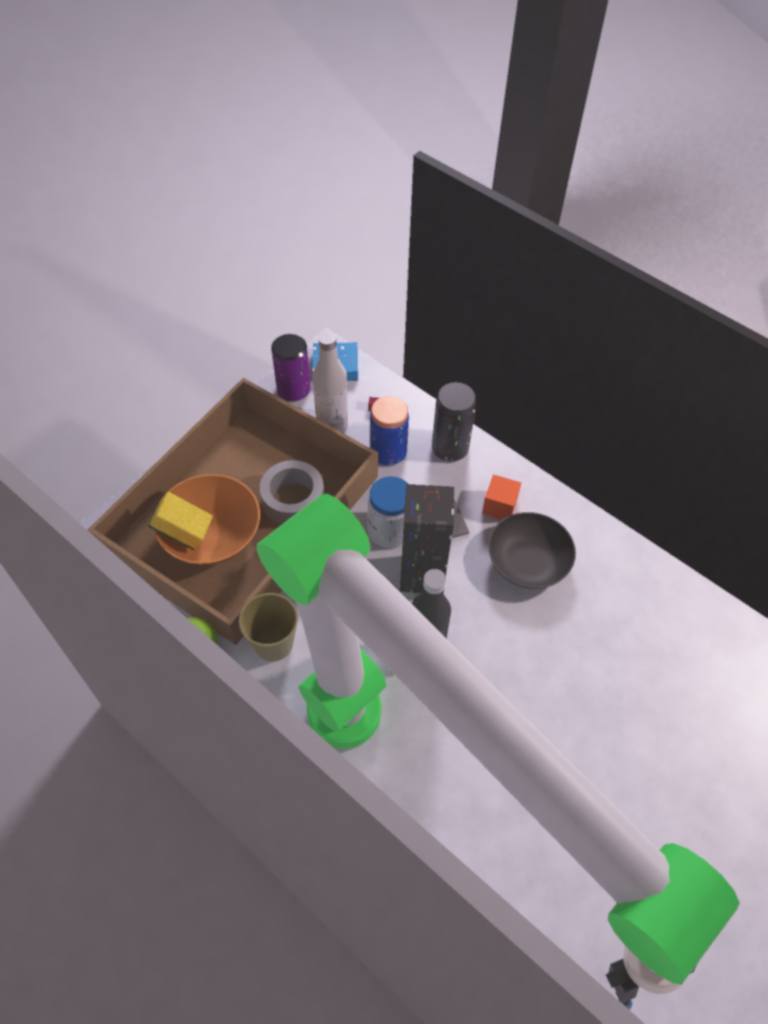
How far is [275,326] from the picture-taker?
103.86 inches

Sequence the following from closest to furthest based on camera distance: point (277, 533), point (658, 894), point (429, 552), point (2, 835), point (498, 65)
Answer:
1. point (658, 894)
2. point (277, 533)
3. point (429, 552)
4. point (2, 835)
5. point (498, 65)

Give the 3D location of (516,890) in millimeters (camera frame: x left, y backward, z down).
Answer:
(-183, -1217, 522)

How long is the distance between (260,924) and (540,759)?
3.672 feet

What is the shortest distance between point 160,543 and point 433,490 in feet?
1.525

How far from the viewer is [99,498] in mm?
2295

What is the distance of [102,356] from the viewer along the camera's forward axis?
2563 mm

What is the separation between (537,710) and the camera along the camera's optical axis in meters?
1.358

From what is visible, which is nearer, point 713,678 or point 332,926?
point 713,678

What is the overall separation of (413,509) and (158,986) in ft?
3.614

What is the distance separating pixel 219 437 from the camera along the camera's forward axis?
1632 mm

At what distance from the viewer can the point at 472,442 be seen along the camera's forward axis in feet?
5.373

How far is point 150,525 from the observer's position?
56.94 inches

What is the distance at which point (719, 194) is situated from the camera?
9.850ft

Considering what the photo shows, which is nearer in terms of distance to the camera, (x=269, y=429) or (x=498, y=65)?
(x=269, y=429)

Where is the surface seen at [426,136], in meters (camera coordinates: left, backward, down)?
(-0.152, -3.156, -1.343)

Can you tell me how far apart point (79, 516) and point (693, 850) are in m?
1.655

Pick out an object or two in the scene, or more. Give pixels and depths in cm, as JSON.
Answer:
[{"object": "cup", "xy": [269, 625], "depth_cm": 142.0}, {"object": "box", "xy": [426, 533], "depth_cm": 130.5}]
